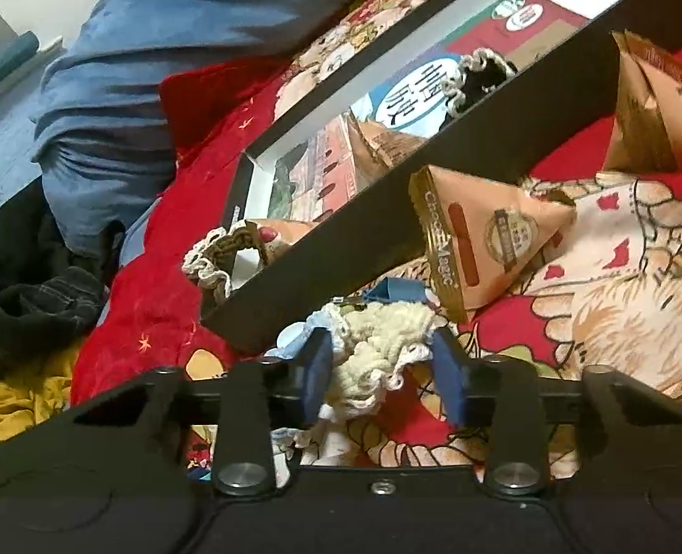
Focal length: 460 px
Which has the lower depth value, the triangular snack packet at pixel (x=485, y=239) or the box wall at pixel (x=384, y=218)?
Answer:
the triangular snack packet
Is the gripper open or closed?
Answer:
The gripper is open.
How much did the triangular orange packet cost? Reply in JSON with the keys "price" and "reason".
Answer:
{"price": null, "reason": "The photo can't show what the packet cost."}
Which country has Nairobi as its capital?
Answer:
Kenya
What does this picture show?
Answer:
A black gripper is over a cream ruffled fabric item on a red patterned cloth, beside a shallow black box and some triangular orange packets.
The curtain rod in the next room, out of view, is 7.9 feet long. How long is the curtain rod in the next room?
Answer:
7.9 feet
